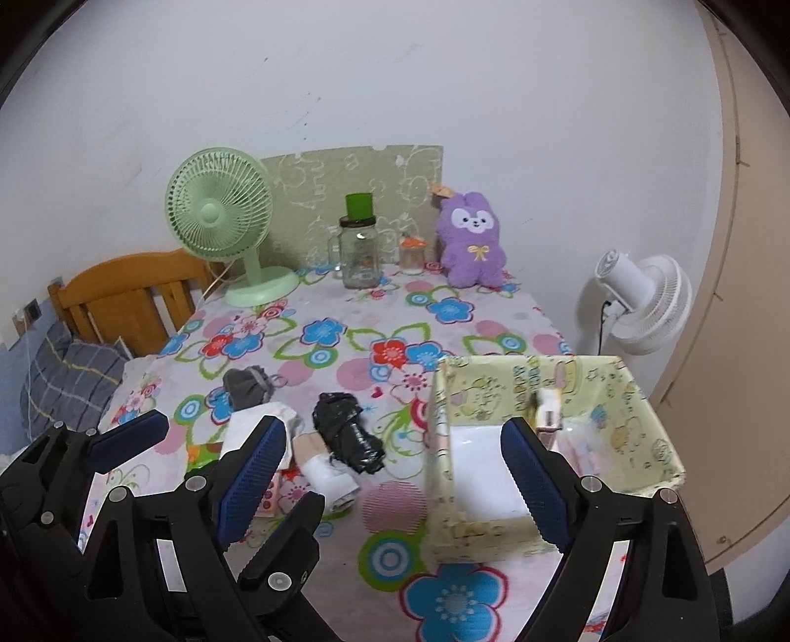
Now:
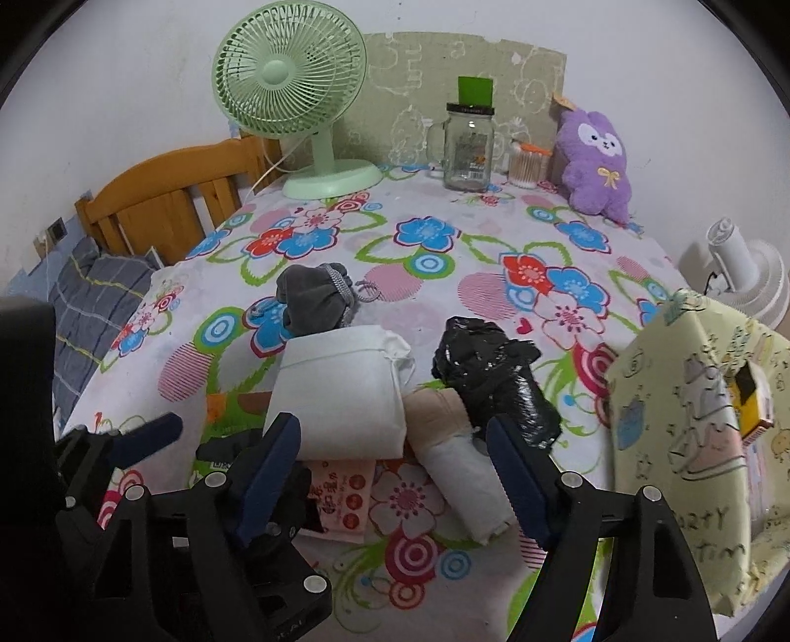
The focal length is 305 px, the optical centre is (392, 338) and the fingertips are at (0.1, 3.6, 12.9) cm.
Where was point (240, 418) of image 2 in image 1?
[208, 456]
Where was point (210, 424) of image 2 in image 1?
[191, 462]
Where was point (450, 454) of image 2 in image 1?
[315, 467]
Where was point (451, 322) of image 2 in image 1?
[321, 396]
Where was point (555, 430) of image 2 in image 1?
[377, 451]
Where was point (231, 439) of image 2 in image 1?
[205, 467]
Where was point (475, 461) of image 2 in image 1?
[327, 469]
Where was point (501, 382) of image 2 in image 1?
[341, 427]
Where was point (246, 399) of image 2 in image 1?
[211, 446]
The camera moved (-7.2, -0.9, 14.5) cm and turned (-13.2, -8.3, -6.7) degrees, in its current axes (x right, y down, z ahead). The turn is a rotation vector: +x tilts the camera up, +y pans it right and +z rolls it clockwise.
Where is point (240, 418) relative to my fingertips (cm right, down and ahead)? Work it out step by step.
Match in image 1: (208, 456)
Lens distortion: too large to triangulate
Depth ≈ 15.5 cm
Right of the camera ≈ -8.7 cm
Down from the camera ≈ 4.5 cm
Offset = (right, down, depth) - fingertips = (-8.7, 4.5, 15.5) - (0.1, 3.6, 12.9) = (-8.8, 0.9, 2.6) cm
Would the fingertips close on that exact spot? no
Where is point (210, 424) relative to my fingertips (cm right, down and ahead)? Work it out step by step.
Match in image 1: (191, 462)
Lens distortion: too large to triangulate
Depth ≈ 15.9 cm
Right of the camera ≈ -11.3 cm
Down from the camera ≈ 5.3 cm
Offset = (right, down, depth) - fingertips = (-11.3, 5.3, 15.9) - (0.1, 3.6, 12.9) = (-11.4, 1.7, 3.0) cm
Would the fingertips close on that exact spot? no
